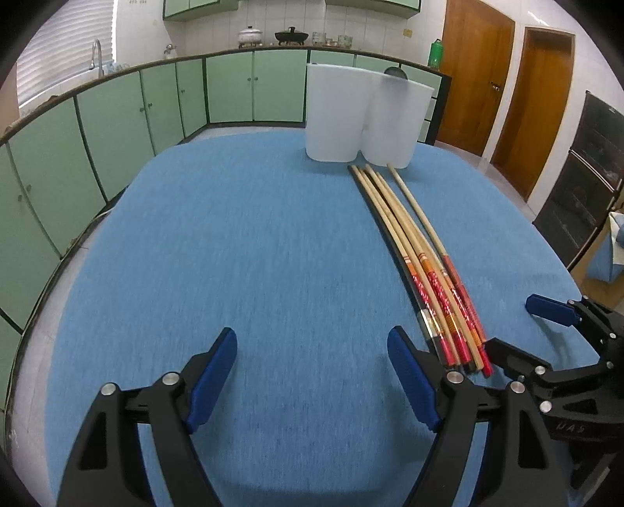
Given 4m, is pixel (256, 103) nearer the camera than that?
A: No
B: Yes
B
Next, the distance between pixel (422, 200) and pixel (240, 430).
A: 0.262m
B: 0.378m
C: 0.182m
A
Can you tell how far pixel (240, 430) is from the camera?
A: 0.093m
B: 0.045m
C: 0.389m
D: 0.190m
A
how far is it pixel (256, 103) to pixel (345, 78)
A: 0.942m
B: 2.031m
B
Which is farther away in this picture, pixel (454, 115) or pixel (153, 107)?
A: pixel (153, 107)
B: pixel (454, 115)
B
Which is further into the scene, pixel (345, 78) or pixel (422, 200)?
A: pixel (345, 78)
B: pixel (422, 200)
B
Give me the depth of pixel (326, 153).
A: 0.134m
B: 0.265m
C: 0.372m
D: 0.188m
B
